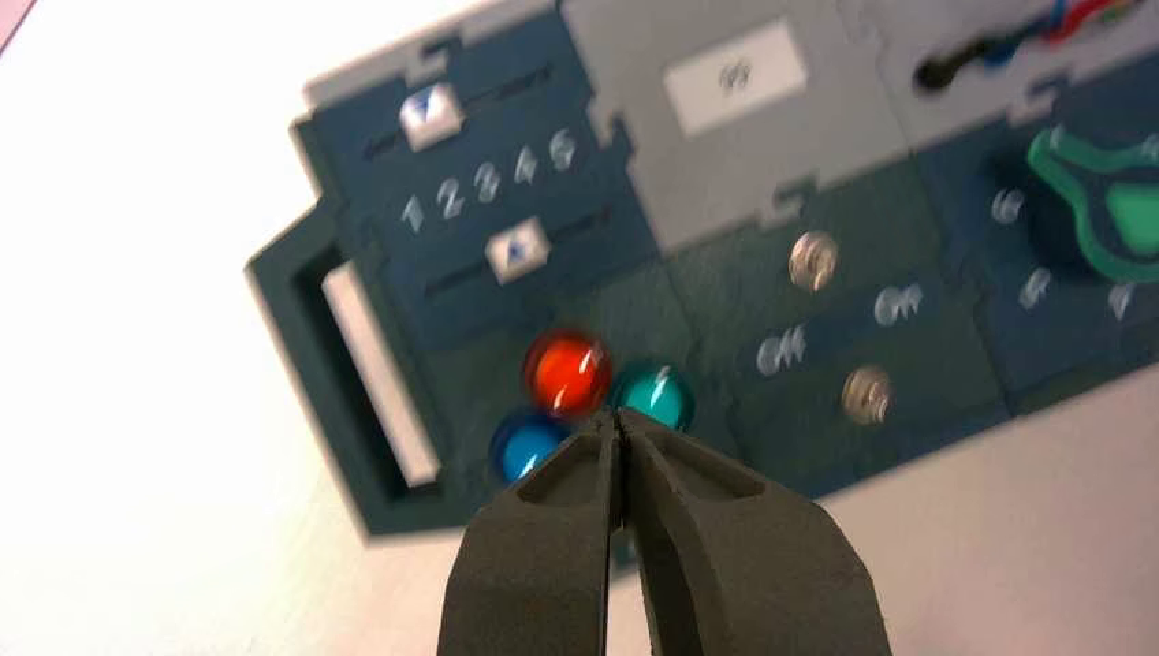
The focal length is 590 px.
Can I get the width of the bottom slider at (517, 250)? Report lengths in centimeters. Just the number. 2.2
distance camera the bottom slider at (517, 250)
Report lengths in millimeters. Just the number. 213
